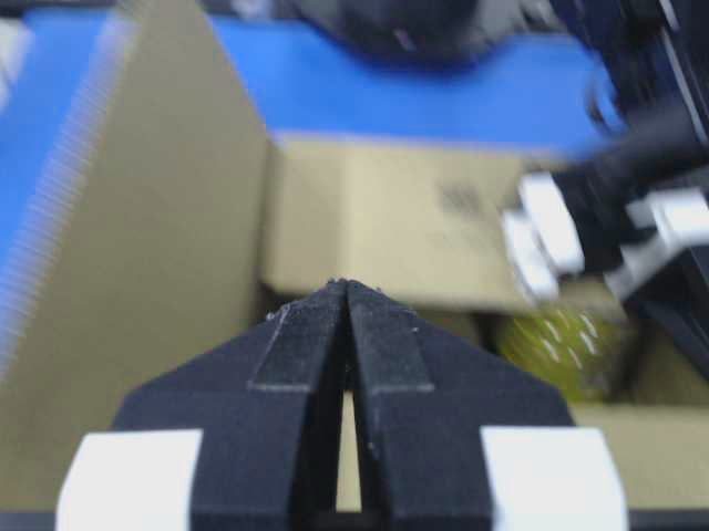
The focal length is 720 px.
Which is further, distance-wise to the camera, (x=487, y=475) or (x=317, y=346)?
(x=317, y=346)

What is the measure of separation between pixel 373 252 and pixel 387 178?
0.050 meters

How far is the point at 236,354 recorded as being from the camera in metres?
0.113

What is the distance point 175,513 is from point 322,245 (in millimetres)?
249

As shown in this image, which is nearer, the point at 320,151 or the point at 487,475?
the point at 487,475

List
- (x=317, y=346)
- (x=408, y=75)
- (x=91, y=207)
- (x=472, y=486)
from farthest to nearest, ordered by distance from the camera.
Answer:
(x=408, y=75) → (x=91, y=207) → (x=317, y=346) → (x=472, y=486)

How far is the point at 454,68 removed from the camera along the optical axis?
52.9cm

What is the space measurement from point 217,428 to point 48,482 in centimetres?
9.2

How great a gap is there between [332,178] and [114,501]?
28.3 centimetres

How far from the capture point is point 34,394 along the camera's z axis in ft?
0.518

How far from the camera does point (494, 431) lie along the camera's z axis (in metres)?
0.084

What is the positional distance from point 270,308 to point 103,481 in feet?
0.846

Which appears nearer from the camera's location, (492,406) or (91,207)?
(492,406)

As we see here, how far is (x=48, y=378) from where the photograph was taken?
0.535 feet

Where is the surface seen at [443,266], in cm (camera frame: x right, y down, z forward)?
(4.1, -0.4, 31.2)

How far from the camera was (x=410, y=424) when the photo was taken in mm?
88

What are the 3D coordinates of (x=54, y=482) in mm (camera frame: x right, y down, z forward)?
(-66, 46, 161)

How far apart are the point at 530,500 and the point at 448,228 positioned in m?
0.254

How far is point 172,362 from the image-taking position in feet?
0.743

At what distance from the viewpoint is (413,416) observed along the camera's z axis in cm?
9.0

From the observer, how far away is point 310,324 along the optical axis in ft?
0.397

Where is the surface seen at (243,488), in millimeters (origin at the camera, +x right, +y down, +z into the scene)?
(-12, 23, 78)

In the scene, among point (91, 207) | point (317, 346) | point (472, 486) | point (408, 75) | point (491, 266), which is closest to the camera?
point (472, 486)
